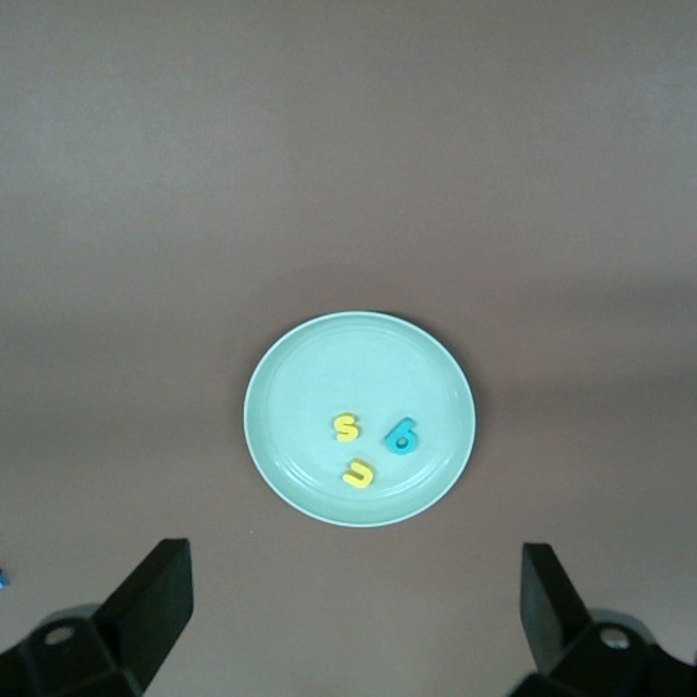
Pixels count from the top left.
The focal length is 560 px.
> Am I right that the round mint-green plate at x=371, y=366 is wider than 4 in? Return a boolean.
true
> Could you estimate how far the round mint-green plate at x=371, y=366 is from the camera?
It's 48.7 cm away.
